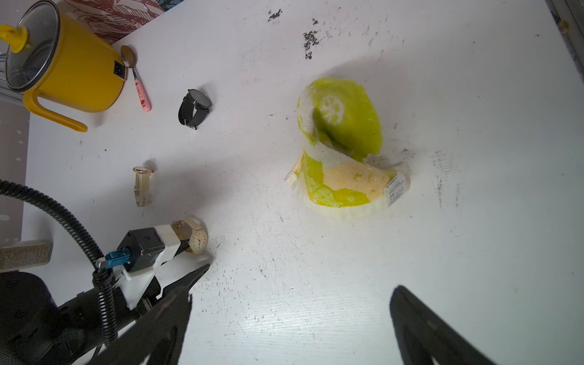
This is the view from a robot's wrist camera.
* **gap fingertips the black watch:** 355 millimetres
